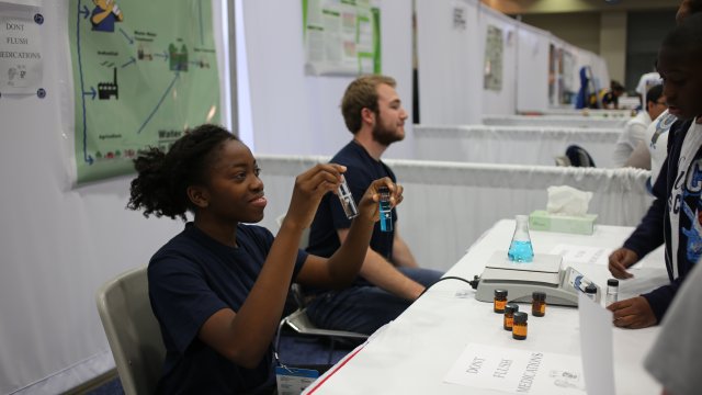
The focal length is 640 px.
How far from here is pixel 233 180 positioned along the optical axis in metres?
1.47

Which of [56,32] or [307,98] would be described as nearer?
[56,32]

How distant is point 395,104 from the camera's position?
2686 mm

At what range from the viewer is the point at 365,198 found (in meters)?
1.64

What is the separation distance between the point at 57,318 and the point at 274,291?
148 centimetres

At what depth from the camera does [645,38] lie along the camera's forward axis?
16.9 metres

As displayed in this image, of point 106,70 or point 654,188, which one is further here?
point 106,70

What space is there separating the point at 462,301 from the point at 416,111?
14.0 ft

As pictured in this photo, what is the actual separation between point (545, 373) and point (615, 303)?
32cm

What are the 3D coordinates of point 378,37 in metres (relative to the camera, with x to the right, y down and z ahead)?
(0.20, -1.15, 4.64)

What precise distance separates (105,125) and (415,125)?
3330 mm

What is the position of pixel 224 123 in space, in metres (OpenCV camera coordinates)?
(-0.66, -0.38, 3.33)

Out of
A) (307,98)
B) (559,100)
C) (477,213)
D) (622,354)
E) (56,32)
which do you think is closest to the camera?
(622,354)

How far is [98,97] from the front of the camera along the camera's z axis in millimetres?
2492

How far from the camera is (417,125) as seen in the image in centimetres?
546

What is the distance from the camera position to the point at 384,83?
272cm

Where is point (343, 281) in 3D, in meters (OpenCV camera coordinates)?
(-0.02, 0.23, 1.75)

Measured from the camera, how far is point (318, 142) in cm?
407

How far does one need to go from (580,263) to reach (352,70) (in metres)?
2.74

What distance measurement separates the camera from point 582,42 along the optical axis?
16.9 metres

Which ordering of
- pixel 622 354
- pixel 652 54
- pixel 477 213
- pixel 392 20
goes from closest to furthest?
1. pixel 622 354
2. pixel 477 213
3. pixel 392 20
4. pixel 652 54

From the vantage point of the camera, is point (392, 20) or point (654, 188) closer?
point (654, 188)

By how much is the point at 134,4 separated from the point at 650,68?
1694 centimetres
